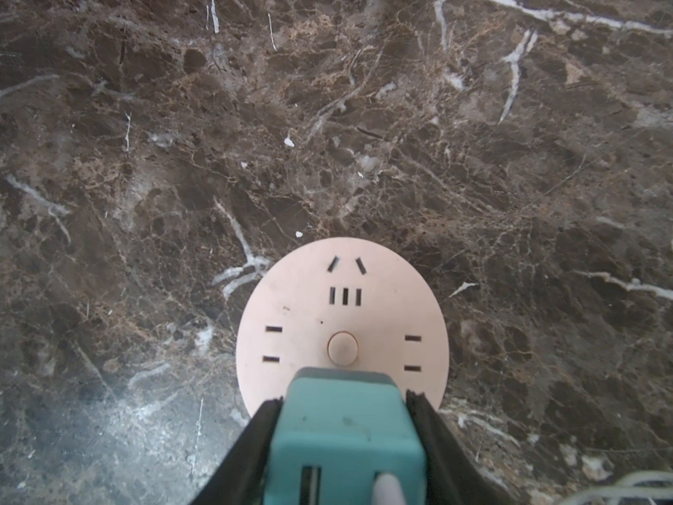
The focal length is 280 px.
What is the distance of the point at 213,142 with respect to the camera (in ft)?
0.60

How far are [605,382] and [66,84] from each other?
0.37 metres

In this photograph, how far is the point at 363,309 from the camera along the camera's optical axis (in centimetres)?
13.5

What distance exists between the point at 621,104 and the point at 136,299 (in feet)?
1.07

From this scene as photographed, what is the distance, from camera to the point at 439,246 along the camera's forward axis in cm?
16.8

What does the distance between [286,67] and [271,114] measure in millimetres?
33

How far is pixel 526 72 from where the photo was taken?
18.6 centimetres

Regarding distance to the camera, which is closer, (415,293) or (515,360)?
(415,293)

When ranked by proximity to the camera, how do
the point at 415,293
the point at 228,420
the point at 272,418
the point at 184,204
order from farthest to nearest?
1. the point at 184,204
2. the point at 228,420
3. the point at 415,293
4. the point at 272,418

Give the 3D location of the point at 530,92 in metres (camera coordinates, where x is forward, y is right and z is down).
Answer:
(0.183, 0.129, -0.099)

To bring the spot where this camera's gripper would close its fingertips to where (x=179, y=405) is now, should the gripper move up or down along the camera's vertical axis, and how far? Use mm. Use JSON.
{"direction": "down", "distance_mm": 28}

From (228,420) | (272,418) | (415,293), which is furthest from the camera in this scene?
(228,420)

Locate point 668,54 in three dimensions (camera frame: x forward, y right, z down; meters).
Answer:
(0.186, 0.227, -0.126)

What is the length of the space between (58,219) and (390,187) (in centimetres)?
20.5

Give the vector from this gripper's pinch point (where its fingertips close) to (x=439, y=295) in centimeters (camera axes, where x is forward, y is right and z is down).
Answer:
(6.9, 5.7, -2.7)

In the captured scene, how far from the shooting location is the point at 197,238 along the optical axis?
0.566 ft

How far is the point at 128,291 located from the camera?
0.554ft

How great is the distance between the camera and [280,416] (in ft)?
0.26

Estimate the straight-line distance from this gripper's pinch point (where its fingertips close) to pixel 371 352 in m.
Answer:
0.04

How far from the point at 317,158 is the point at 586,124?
0.18m

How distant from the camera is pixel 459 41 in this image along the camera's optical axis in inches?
7.50

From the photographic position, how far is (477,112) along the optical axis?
7.16 inches

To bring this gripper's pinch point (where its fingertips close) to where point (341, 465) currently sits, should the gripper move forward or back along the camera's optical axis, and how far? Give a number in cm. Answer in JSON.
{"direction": "back", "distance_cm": 2.7}

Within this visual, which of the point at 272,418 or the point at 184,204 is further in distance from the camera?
the point at 184,204

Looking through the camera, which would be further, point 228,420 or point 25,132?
point 25,132

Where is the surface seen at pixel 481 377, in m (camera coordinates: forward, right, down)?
(0.156, 0.082, 0.065)

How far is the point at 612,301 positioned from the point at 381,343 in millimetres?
145
